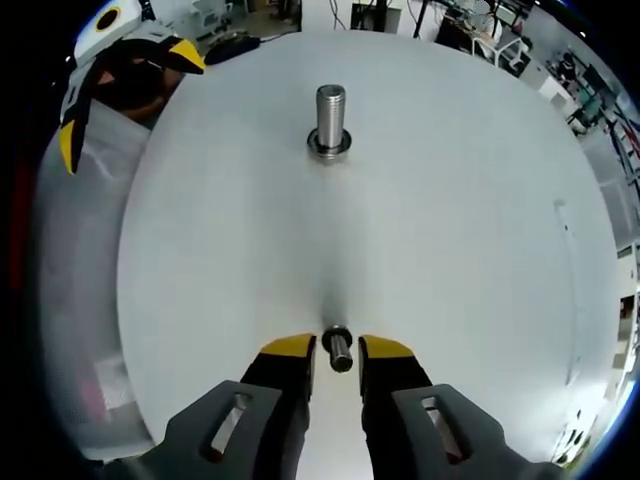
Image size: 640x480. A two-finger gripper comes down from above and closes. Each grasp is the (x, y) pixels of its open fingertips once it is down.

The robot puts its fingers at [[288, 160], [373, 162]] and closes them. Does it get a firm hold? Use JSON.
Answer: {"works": false, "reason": "misses"}

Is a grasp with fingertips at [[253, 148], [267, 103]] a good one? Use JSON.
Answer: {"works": false, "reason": "misses"}

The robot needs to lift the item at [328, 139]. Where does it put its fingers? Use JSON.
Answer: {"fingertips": [[303, 121], [359, 126]]}

